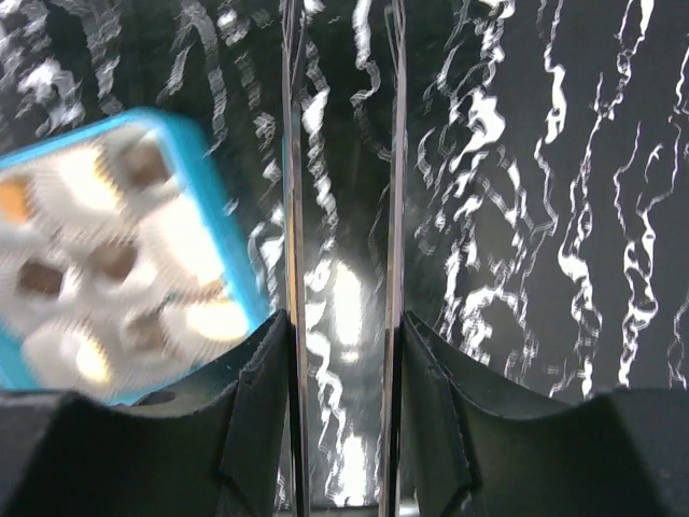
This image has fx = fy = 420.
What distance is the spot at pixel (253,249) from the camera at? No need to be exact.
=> The spot at pixel (253,249) sits about 13 in away.
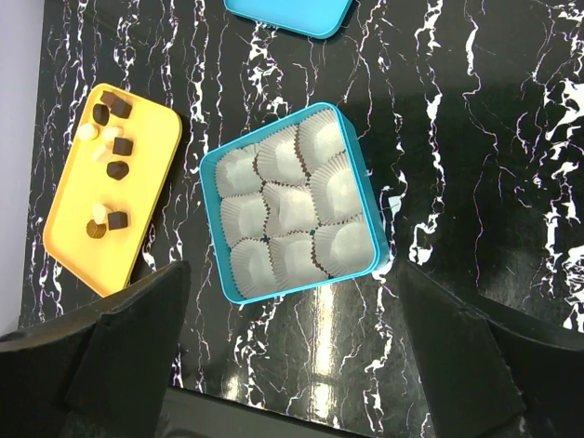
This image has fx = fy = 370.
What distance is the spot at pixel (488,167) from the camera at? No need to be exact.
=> The spot at pixel (488,167) sits about 14 in away.
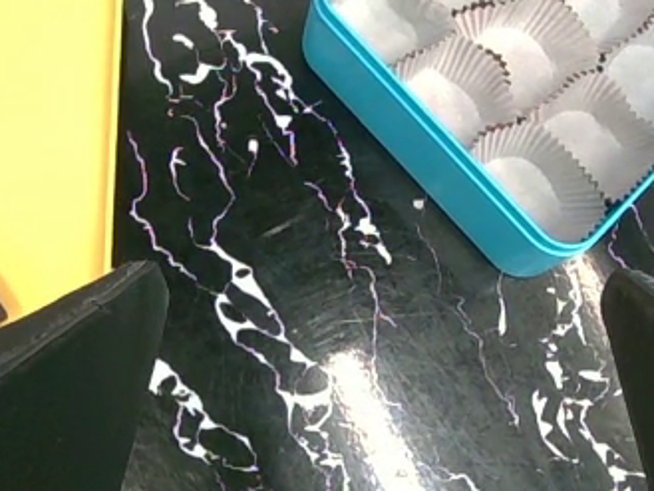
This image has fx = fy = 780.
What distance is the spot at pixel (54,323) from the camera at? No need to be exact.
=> The spot at pixel (54,323) sits about 4 in away.
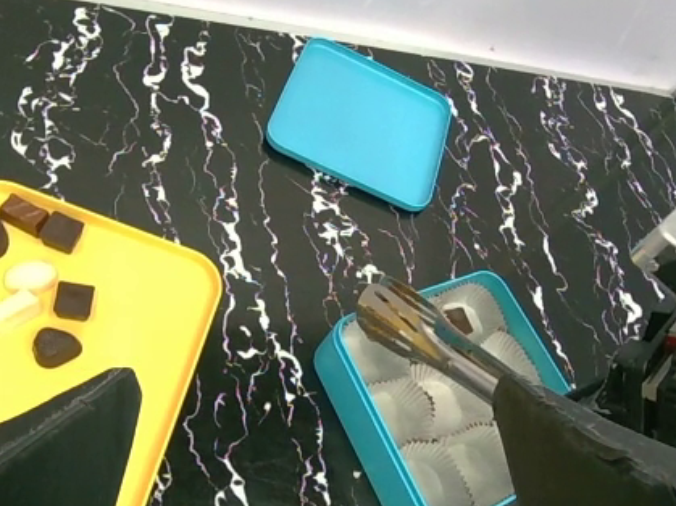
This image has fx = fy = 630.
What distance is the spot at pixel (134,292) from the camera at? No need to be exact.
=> The spot at pixel (134,292) sits about 20 in away.
